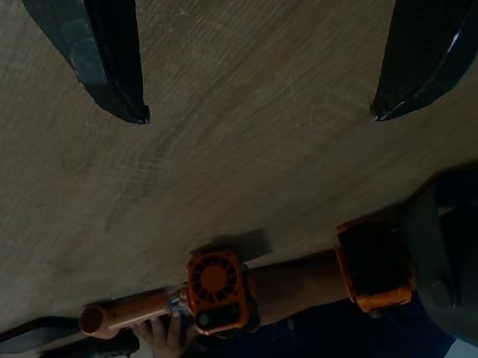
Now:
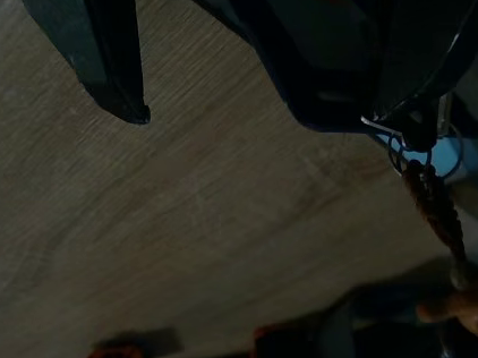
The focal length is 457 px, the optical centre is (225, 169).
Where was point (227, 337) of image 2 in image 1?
[312, 235]
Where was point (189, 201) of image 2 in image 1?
[284, 94]
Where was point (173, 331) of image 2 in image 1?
[263, 232]
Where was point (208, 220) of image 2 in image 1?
[300, 113]
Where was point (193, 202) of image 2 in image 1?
[287, 95]
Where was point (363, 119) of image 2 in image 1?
moved
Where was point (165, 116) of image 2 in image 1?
[266, 6]
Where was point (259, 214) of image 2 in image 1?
[348, 102]
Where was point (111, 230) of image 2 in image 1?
[212, 132]
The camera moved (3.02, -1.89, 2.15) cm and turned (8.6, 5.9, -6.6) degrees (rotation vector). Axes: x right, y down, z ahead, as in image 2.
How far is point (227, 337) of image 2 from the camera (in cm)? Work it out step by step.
Match in image 1: (312, 235)
Lens distortion: small
Corrected for the turn = (312, 235) rotated by (-8.6, -5.9, 6.6) degrees = (254, 313)
Parallax in x = 254 - 227 = 27 px
Pixels from centre = 254 - 225 = 29 px
Depth = (focal length * move right - pixels from centre * move ahead) / parallax = (457 * 3.02 - 29 * 2.15) / 27 = (1380.14 - 62.35) / 27 = 1317.79 / 27 = 48.8 cm
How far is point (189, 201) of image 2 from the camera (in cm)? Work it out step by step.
Match in image 1: (284, 94)
Lens distortion: small
Corrected for the turn = (284, 94) rotated by (-8.6, -5.9, 6.6) degrees = (240, 168)
Parallax in x = 240 - 189 = 51 px
Pixels from centre = 240 - 225 = 15 px
Depth = (focal length * move right - pixels from centre * move ahead) / parallax = (457 * 3.02 - 15 * 2.15) / 51 = (1380.14 - 32.25) / 51 = 1347.89 / 51 = 26.4 cm
